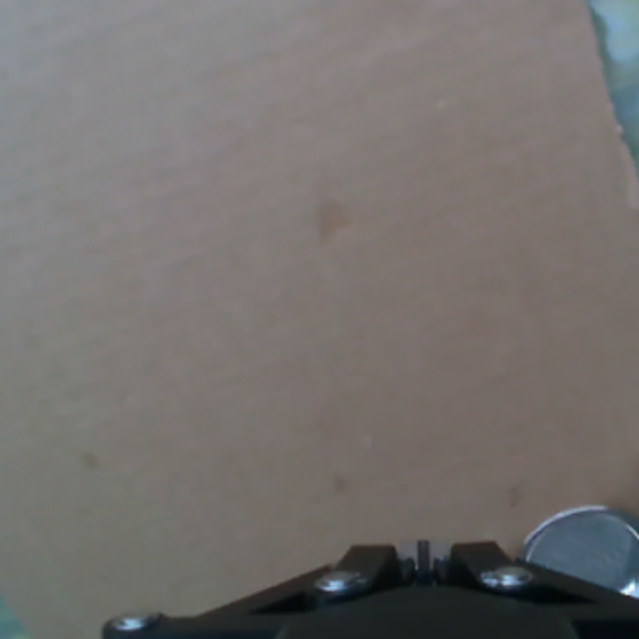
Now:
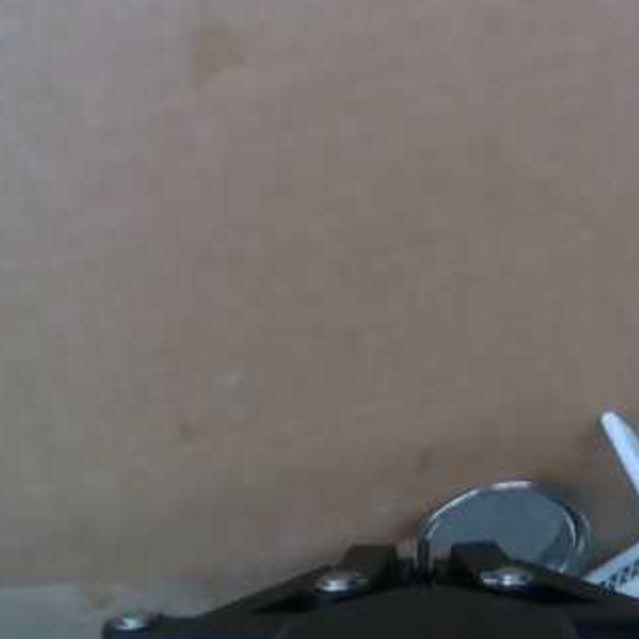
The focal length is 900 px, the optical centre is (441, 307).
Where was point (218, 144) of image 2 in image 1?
[338, 277]
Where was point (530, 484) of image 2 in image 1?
[602, 508]
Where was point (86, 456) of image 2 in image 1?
[271, 507]
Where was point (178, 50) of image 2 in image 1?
[307, 222]
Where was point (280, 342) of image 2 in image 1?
[394, 410]
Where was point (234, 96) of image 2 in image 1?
[344, 246]
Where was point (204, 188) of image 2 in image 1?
[332, 307]
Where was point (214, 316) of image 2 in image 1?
[347, 395]
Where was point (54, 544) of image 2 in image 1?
[254, 578]
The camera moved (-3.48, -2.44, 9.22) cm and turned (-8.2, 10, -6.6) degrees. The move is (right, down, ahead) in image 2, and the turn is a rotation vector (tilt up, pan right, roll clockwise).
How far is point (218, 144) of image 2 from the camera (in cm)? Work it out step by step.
Match in image 1: (338, 277)
Lens distortion: small
With the camera's turn undone = (338, 277) rotated by (8.2, -10, 6.6) degrees = (183, 121)
Disparity in x = 183 − 218 = -35 px
Pixels from centre = 183 − 441 = -258 px
Depth = (focal length × move right − pixels from centre × move ahead) ÷ disparity = (900 × (-3.48) − (-258) × 9.22) ÷ (-35) = (-3132 − (-2378.76)) ÷ (-35) = -753.24 ÷ (-35) = 21.5 cm
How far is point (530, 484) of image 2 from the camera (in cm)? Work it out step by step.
Match in image 1: (602, 508)
Lens distortion: small
With the camera's turn undone = (602, 508) rotated by (8.2, -10, 6.6) degrees = (426, 382)
Disparity in x = 426 − 530 = -104 px
Pixels from centre = 426 − 441 = -15 px
Depth = (focal length × move right − pixels from centre × move ahead) ÷ disparity = (900 × (-3.48) − (-15) × 9.22) ÷ (-104) = (-3132 − (-138.3)) ÷ (-104) = -2993.7 ÷ (-104) = 28.8 cm
